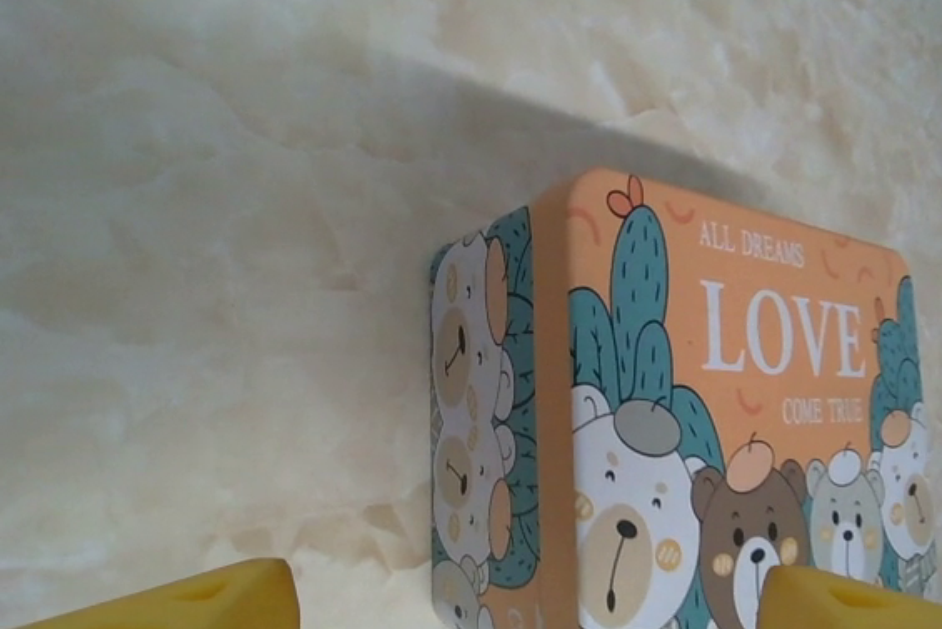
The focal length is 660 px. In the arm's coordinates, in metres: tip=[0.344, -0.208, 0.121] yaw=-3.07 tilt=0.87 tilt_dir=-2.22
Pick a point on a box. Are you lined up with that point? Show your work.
Box: at (679, 409)
Going straight down, the gripper lands at: (283, 531)
Gap right in the image ≈ 0.074 m
Gap up in the image ≈ 0.033 m
Image right, in the arm's axes = (cos(yaw), sin(yaw)) = (cos(-3.07), sin(-3.07)) = (-0.997, -0.072)
Image up, in the arm's axes = (-sin(yaw), cos(yaw)) = (0.072, -0.997)
Move = gap right * image right + gap up * image up = 0.074 * (-0.997, -0.072) + 0.033 * (0.072, -0.997) = (-0.071, -0.038) m
New position = tip + move = (0.344, -0.208) + (-0.071, -0.038) = (0.273, -0.246) m
Distance to move = sqrt((-0.071)^2 + (-0.038)^2) = 0.081 m
Lined up (within 0.02 m)? 0.081 >= 0.02, so no
